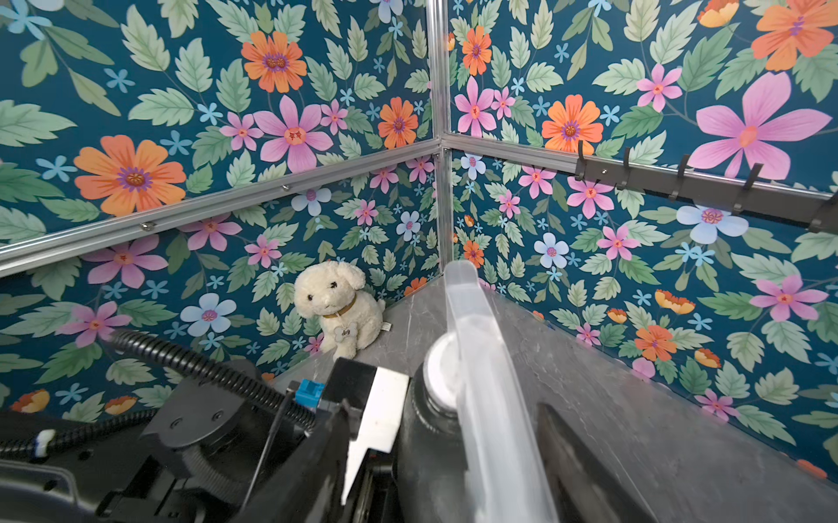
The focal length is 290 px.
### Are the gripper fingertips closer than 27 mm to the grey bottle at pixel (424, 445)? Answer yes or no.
No

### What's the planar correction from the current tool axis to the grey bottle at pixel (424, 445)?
4 mm left, 51 mm down

